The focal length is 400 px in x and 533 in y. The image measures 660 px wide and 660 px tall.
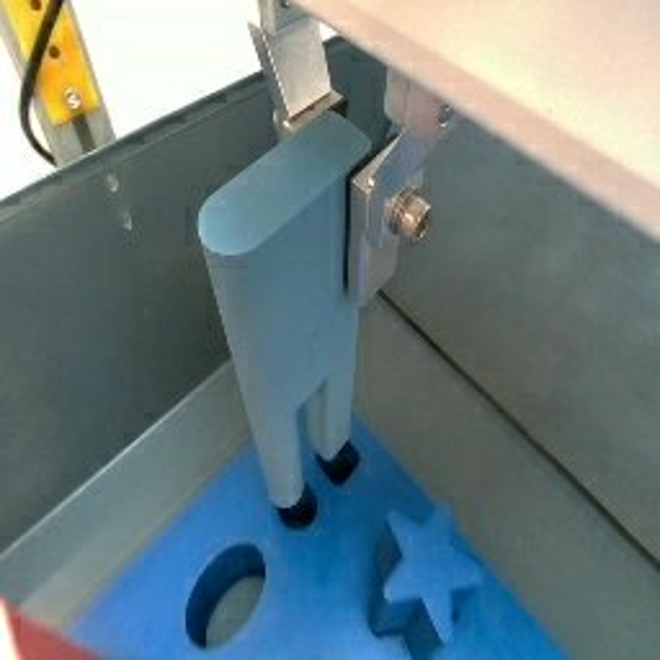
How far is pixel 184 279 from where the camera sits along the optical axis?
0.294 metres

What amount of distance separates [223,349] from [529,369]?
0.801ft

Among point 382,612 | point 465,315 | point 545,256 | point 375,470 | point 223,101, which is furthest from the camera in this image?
point 465,315

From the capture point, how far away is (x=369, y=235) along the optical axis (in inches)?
4.77

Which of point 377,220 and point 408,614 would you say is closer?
point 377,220

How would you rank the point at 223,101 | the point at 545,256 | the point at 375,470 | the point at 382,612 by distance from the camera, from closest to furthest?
the point at 382,612 → the point at 375,470 → the point at 223,101 → the point at 545,256

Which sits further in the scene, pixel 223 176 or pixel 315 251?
pixel 223 176

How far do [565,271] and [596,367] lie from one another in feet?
0.182

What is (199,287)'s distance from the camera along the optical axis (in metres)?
0.304

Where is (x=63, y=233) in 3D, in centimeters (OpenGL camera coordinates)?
(-15.1, 4.2, -23.3)

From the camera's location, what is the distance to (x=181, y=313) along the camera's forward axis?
0.985ft

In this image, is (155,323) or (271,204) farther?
(155,323)

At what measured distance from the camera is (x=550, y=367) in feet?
0.983

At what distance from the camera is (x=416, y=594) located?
0.165m

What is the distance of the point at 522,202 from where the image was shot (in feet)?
1.028

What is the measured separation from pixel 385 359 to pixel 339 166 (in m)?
0.242

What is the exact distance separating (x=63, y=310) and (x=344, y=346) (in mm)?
185

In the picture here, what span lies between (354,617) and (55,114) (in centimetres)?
28.7

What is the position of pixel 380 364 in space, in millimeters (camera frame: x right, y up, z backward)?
(50, -22, -344)

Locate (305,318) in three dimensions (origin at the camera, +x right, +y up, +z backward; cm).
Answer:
(-0.6, 0.3, -13.6)

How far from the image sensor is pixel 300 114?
0.134 m

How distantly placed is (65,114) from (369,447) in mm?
253

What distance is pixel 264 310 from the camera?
4.66 inches
